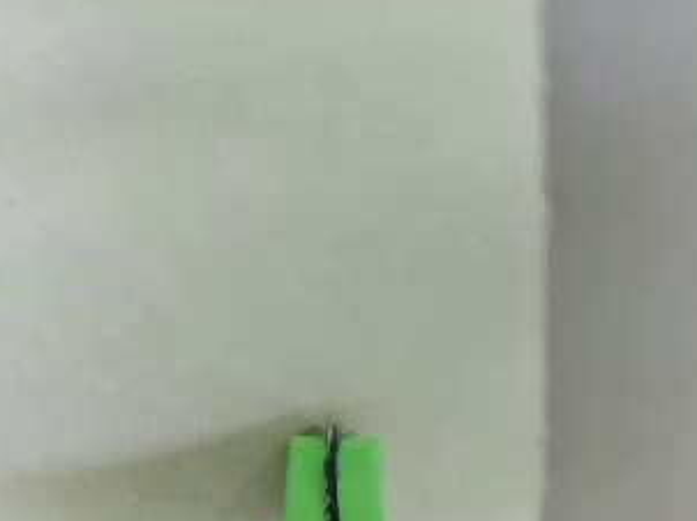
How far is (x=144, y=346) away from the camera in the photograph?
0.142 metres

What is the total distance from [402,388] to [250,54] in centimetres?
6.3

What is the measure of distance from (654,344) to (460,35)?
14.5cm

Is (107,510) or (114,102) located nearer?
(114,102)

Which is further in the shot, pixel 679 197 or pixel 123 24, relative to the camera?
pixel 679 197

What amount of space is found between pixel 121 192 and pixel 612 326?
0.513 feet

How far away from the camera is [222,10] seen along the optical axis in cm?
12.6

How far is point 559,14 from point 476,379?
0.112m

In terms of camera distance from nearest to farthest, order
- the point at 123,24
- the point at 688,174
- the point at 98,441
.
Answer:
the point at 123,24 → the point at 98,441 → the point at 688,174

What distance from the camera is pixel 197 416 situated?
0.478ft

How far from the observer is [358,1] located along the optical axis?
0.126 meters

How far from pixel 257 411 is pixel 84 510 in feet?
0.133

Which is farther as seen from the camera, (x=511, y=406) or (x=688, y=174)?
(x=688, y=174)

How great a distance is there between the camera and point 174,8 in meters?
0.125

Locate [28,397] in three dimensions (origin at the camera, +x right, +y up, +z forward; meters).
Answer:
(-0.058, -0.025, 0.143)

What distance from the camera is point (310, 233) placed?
13.7 centimetres

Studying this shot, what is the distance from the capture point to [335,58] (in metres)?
0.128

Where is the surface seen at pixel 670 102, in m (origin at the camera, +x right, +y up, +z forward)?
(0.088, 0.043, 0.216)

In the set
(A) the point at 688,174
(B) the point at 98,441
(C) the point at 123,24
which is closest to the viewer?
(C) the point at 123,24

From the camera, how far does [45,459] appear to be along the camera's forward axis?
5.79 inches

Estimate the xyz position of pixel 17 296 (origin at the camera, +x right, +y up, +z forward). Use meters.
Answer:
(-0.057, -0.006, 0.138)

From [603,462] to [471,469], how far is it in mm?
117

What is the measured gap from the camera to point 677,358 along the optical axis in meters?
0.238
